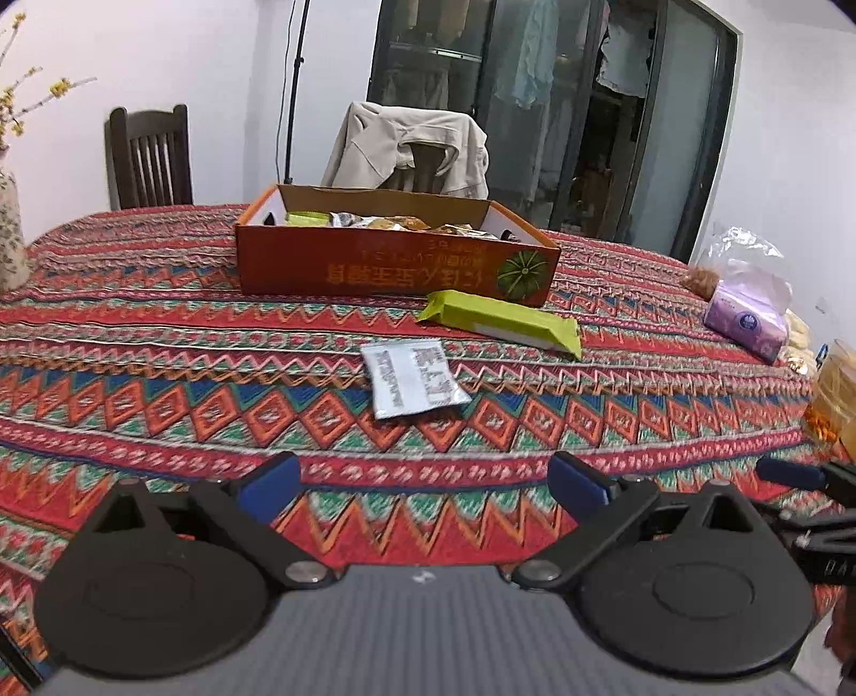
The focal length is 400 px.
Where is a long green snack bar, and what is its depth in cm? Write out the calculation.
Position in the image: (501, 322)
Opposite edges: (426, 302), (580, 339)
Size in the image = √((580 − 426)² + (339 − 302)²) = 158 px
Physical size ≈ 15.0 cm
Depth = focal length × physical size / size in the image = 400 × 15.0 / 158 = 38.0 cm
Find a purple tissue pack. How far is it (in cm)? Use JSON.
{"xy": [749, 316], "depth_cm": 43.5}
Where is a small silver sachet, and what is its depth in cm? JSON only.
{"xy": [412, 378], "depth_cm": 27.1}
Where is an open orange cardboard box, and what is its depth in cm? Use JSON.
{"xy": [396, 268], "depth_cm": 37.6}
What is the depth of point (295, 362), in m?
0.283
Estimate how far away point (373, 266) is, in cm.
37.0
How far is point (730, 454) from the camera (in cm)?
25.6
